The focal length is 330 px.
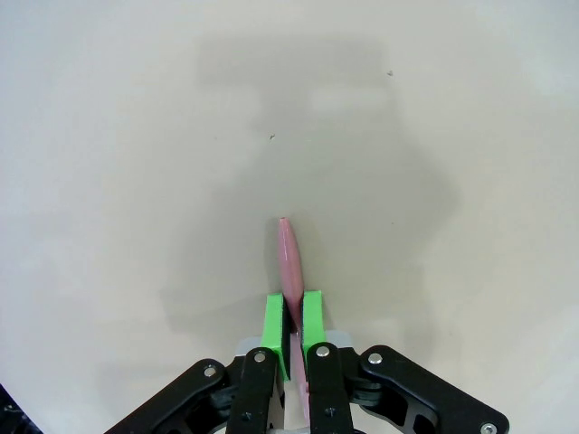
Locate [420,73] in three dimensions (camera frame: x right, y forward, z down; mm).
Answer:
(55, 124, -64)

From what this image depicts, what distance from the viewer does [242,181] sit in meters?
0.14

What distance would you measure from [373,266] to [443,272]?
1.50 inches

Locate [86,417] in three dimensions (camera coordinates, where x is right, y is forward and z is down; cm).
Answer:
(-17.8, 20.9, 16.8)

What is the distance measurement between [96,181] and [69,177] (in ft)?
0.06

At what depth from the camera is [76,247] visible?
156 millimetres

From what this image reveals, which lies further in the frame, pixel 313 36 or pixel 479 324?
pixel 479 324

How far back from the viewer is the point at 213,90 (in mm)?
130

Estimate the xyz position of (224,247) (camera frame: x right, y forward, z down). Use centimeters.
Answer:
(-3.1, 15.2, 1.1)

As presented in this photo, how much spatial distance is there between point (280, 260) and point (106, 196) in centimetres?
9.3

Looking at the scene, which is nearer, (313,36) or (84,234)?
(313,36)

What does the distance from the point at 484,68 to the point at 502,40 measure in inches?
0.78

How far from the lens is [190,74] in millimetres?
128

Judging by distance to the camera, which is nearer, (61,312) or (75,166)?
(75,166)

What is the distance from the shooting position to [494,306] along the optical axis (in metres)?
0.16

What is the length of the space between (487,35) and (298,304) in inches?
6.16

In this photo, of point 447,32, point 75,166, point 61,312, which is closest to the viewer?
point 447,32

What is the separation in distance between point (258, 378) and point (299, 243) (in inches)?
2.75

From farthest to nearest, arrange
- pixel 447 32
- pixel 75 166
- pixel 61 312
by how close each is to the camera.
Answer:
pixel 61 312
pixel 75 166
pixel 447 32

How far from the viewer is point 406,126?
0.431ft

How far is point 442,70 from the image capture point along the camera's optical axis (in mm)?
122

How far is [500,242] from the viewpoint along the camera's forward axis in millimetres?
146

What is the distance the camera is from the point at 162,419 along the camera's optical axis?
0.08 m
